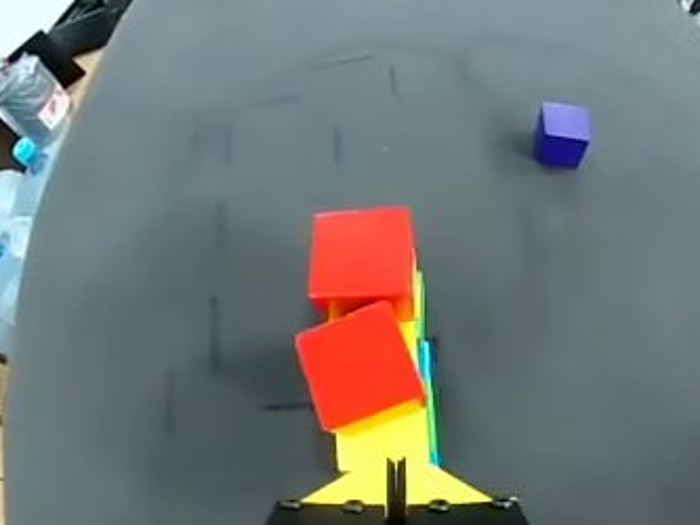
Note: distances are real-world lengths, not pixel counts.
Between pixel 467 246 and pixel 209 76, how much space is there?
0.286m

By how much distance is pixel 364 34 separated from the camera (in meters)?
0.360

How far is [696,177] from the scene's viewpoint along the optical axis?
249 mm

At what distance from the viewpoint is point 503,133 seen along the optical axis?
29.0 cm

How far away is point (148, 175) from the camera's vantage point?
0.335 metres

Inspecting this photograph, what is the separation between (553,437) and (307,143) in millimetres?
252

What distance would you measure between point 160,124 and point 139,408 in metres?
0.242

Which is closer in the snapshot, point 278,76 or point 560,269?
point 560,269

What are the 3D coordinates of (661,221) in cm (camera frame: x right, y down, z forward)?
(20.5, -3.1, 24.1)

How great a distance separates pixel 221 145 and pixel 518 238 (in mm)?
230

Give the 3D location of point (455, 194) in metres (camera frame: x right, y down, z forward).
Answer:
(0.066, -0.044, 0.275)

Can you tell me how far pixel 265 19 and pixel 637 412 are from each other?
461 millimetres

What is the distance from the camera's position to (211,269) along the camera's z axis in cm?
28.5

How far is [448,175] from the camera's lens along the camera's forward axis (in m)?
0.282

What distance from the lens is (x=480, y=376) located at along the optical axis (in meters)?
0.226

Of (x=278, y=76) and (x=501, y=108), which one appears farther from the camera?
(x=278, y=76)

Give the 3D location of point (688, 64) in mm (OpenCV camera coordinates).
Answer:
(310, -197, 296)

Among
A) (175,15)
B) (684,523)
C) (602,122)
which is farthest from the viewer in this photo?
(175,15)

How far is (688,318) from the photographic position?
21.3cm

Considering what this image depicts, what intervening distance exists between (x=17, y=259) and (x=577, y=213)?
1136mm

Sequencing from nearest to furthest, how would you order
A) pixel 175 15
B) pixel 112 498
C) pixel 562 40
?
pixel 112 498 < pixel 562 40 < pixel 175 15

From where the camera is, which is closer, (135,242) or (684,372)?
(684,372)

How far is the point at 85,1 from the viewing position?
188.6 cm
